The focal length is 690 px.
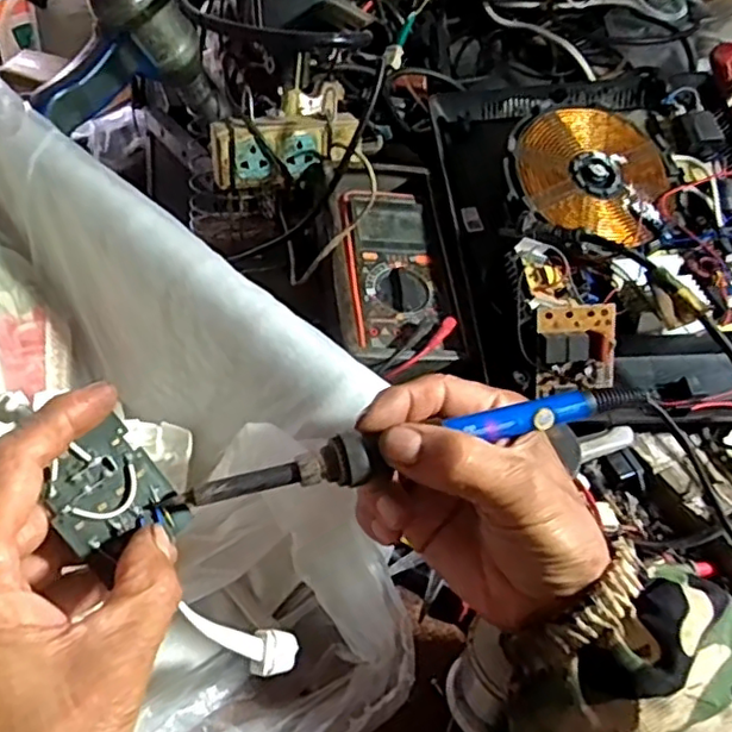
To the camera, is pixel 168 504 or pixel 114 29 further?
pixel 114 29

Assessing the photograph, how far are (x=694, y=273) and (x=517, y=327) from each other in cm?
16.3

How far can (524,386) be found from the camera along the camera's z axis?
510 mm

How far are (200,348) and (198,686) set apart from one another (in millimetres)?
174

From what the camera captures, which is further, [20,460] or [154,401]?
[154,401]

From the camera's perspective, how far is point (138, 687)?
0.732 ft

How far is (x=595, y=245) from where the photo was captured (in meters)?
0.531

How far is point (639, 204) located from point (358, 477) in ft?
1.425

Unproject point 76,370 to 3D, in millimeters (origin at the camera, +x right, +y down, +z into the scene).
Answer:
(-188, 3, 444)

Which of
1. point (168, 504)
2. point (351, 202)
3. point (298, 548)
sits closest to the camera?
point (168, 504)

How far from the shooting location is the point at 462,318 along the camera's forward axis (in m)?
0.542

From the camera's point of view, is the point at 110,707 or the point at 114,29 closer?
the point at 110,707

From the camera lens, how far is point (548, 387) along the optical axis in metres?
0.516

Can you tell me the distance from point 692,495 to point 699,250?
0.205 meters

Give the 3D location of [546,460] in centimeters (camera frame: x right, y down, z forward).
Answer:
(7.8, 4.0, 30.7)

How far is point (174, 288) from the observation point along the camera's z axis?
40.4 cm

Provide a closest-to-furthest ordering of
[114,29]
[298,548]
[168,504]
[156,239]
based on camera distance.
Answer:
[168,504]
[298,548]
[156,239]
[114,29]

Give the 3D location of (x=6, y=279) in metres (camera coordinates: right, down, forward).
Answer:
(-0.243, -0.059, 0.457)

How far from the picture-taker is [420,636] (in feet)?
1.323

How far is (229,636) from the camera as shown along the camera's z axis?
0.962 feet

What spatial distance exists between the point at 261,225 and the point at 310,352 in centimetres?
34.2

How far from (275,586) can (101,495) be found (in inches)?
5.22

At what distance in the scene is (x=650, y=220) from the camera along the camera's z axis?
59.2cm
